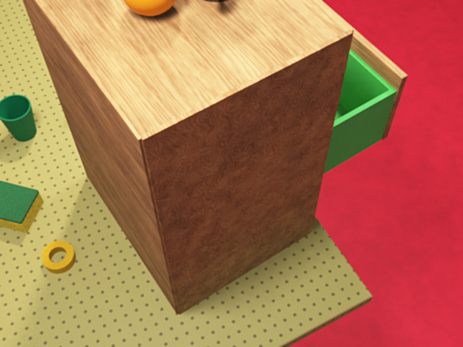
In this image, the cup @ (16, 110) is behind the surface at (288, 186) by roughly 324mm.
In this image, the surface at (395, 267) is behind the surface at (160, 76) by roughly 1215mm.
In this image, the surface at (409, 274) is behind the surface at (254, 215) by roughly 955mm.
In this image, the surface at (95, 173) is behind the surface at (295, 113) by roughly 285mm.
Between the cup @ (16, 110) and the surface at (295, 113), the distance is 708mm.
